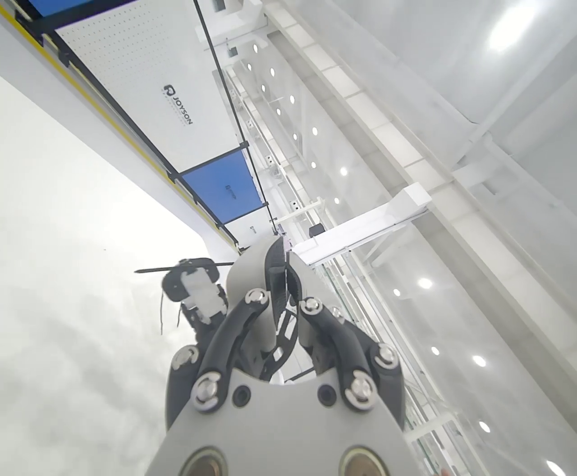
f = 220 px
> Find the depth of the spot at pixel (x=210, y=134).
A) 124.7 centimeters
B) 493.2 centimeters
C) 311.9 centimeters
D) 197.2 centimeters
D
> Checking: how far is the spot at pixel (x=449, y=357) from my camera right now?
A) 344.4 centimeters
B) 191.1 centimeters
A
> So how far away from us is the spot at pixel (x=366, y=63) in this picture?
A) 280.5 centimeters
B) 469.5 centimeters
A
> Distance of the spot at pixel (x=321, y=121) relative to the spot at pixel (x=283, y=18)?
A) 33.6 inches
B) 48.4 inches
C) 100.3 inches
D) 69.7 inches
D
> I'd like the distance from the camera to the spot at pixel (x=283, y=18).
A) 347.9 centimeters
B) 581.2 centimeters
A
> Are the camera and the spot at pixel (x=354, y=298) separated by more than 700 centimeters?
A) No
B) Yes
A
